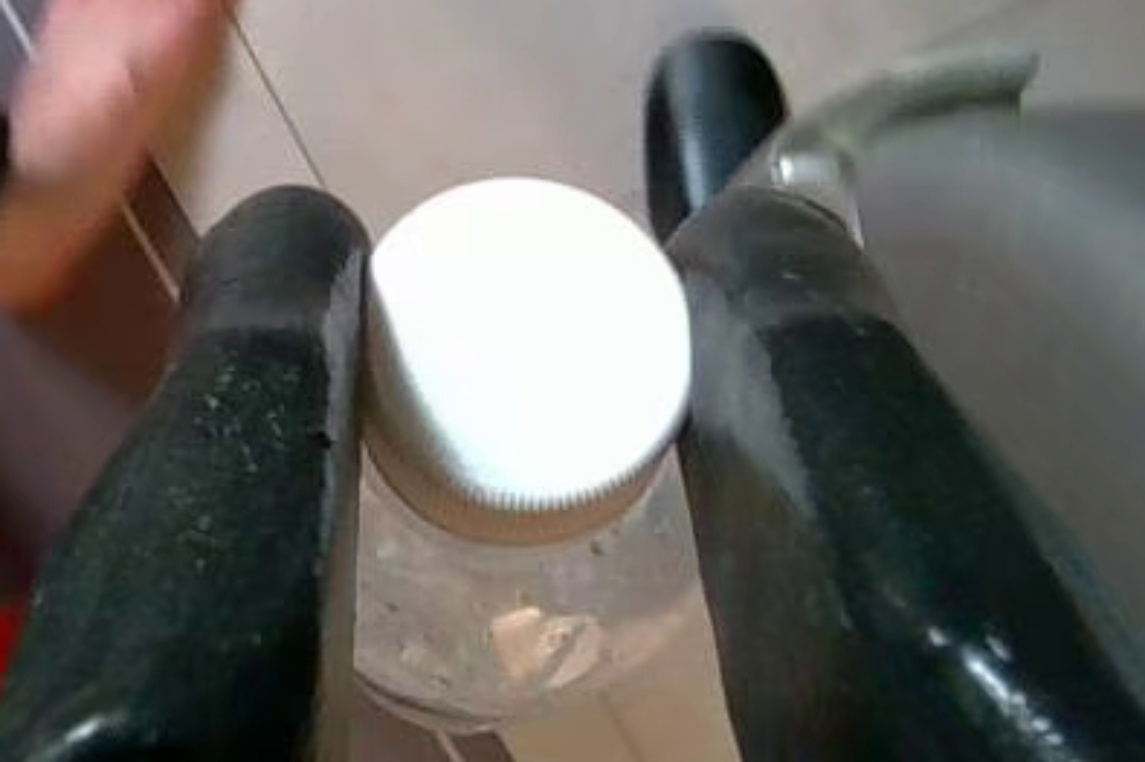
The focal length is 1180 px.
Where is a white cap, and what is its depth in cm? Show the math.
Location: (529, 311)
Opposite edges: (529, 181), (529, 540)
Size in the image = 540 - 181 = 359 px
Physical size ≈ 2.9 cm
Distance = focal length * physical size / size in the image = 1180 * 2.9 / 359 = 9.5 cm
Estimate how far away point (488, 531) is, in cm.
9.0
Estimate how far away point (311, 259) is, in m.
0.09
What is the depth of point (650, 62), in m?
0.62
